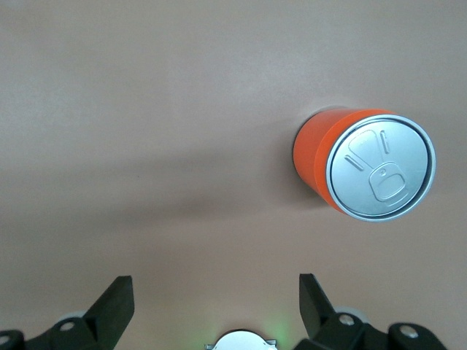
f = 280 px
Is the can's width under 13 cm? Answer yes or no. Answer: no
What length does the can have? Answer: 23.9 cm
